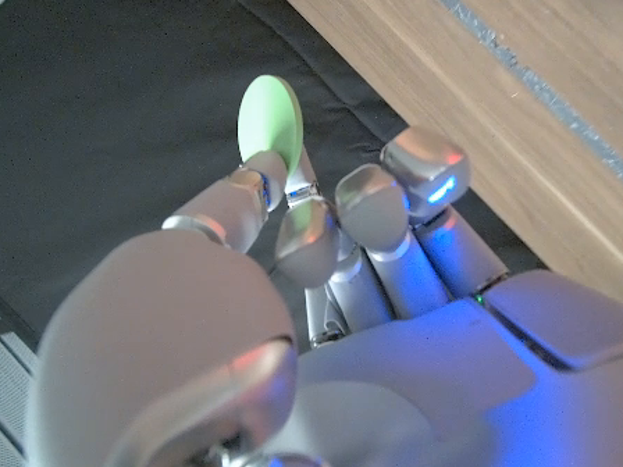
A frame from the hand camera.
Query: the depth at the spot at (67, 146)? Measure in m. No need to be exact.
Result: About 0.63 m
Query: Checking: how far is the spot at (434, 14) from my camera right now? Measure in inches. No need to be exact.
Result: About 13 in
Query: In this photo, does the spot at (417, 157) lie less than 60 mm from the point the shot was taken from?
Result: No
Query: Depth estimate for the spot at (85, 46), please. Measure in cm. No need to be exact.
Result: About 62 cm
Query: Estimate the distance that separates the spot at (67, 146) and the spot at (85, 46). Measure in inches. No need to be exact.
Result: About 7 in
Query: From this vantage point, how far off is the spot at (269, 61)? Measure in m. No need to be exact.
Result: About 0.59 m
